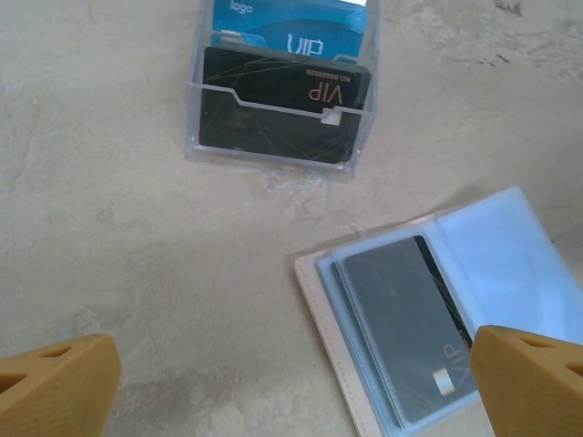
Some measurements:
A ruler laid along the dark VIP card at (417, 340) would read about 8.6 cm.
